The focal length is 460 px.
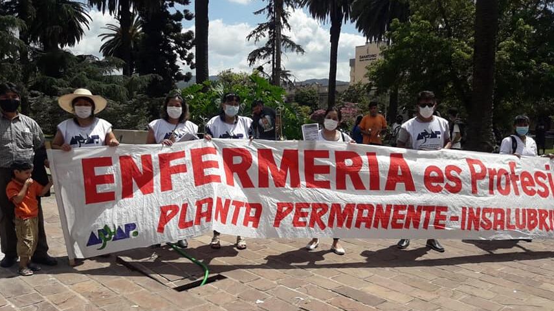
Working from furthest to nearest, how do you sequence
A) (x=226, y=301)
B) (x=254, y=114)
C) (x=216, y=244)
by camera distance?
(x=254, y=114), (x=216, y=244), (x=226, y=301)

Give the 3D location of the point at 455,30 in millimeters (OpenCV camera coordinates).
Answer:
(7845, -5494, 19942)

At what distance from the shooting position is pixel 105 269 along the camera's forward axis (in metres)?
4.50

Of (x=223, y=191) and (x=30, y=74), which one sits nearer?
(x=223, y=191)

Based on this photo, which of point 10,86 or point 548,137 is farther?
point 548,137

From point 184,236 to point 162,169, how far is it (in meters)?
0.73

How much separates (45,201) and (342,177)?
5.40m

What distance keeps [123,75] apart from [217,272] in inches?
816

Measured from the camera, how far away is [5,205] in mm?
4306

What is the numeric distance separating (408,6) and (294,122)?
19.2 metres

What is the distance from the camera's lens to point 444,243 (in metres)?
5.66

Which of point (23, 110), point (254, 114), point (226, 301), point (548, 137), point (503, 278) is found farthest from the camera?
point (548, 137)

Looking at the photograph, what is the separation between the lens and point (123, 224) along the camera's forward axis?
4504 mm

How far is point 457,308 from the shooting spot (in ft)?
12.2

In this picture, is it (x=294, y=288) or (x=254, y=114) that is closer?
(x=294, y=288)

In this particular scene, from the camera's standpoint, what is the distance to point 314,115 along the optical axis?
11861mm

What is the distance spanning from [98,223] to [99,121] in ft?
3.57

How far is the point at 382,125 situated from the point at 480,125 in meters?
2.29

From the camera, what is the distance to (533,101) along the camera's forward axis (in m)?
19.2

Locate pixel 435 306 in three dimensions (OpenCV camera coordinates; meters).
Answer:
(1.32, 1.25, 3.77)

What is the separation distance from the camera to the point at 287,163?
5050mm

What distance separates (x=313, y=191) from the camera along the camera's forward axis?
196 inches

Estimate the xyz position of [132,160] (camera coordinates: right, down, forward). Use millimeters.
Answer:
(-1469, 46, 4672)
